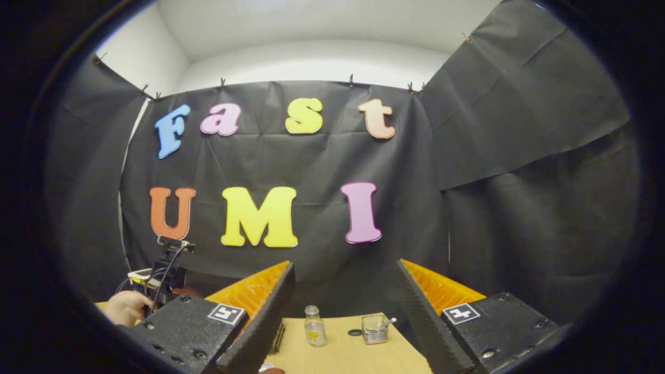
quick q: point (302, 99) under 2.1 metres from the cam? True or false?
True.
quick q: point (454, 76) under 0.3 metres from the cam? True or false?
False.
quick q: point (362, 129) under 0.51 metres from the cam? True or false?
False.
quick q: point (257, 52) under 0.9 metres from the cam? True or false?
False.
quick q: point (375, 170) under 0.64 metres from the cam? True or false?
False.
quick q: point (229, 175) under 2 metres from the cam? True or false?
True.
